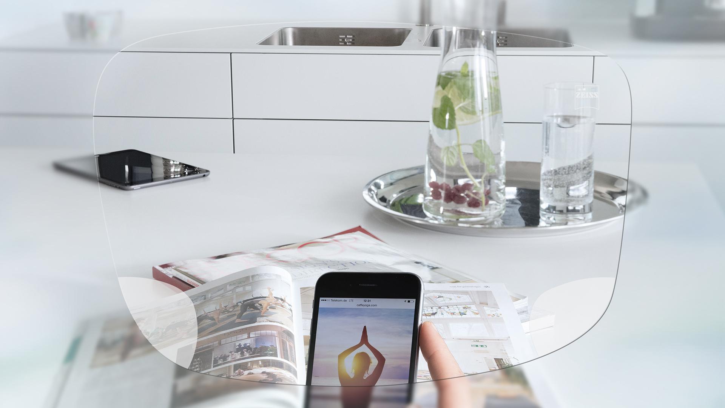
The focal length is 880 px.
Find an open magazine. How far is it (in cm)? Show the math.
Position in the image: (168, 385)
Opposite edges: (59, 370), (556, 403)
Size in pixels = sqrt((556 - 59)^2 + (403 - 370)^2) = 498 px
Physical size ≈ 38.9 cm
Depth = focal length * physical size / size in pixels = 880 * 38.9 / 498 = 68.7 cm
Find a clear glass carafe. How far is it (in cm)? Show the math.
Position in the image: (466, 131)
Opposite edges: (463, 221), (469, 28)
Size in pixels = sqrt((469 - 463)^2 + (221 - 28)^2) = 193 px
Physical size ≈ 19.7 cm
Depth = focal length * physical size / size in pixels = 880 * 19.7 / 193 = 89.8 cm
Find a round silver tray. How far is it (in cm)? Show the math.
Position in the image: (519, 203)
Opposite edges: (362, 196), (641, 203)
Size in pixels = sqrt((641 - 362)^2 + (203 - 196)^2) = 279 px
Physical size ≈ 32.8 cm
Depth = focal length * physical size / size in pixels = 880 * 32.8 / 279 = 103.5 cm
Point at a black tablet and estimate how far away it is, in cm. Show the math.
Position in the image: (131, 169)
Opposite edges: (53, 163), (208, 173)
Size in pixels = sqrt((208 - 53)^2 + (173 - 163)^2) = 155 px
Physical size ≈ 20.9 cm
Depth = focal length * physical size / size in pixels = 880 * 20.9 / 155 = 118.7 cm
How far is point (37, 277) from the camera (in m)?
0.871
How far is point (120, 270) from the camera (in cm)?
87.4
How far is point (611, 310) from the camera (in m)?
0.780
